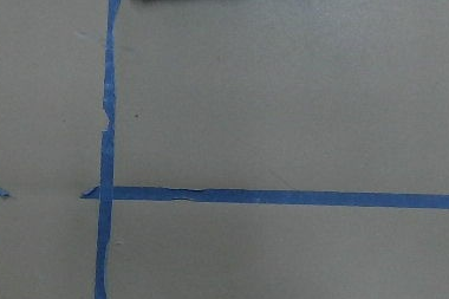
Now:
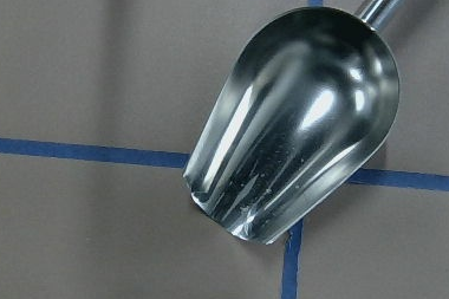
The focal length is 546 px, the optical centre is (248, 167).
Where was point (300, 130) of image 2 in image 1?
out of view
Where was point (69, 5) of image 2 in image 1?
[434, 64]
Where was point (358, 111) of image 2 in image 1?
out of view
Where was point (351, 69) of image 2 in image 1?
out of view
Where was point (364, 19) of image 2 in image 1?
out of view
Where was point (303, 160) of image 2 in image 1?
out of view
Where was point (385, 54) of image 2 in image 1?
out of view
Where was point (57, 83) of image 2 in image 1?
[430, 138]
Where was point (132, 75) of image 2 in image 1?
out of view
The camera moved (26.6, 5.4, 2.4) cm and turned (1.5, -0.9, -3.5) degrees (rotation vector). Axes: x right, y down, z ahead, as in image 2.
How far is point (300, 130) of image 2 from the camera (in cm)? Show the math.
In image 1: out of view, so can't triangulate
Depth ≈ 32.7 cm
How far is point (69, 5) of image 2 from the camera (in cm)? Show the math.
In image 1: (434, 64)
Lens distortion: small
With the camera's turn undone = (434, 64) rotated by (-1.5, 0.9, 3.5) degrees = (448, 90)
Disparity in x = 448 - 69 = 379 px
Pixels from centre = 448 - 248 = 200 px
Depth = (focal length × move right - pixels from centre × move ahead) / disparity = (546 × 26.6 - 200 × 2.4) / 379 = (14523.6 - 480) / 379 = 14043.6 / 379 = 37.1 cm
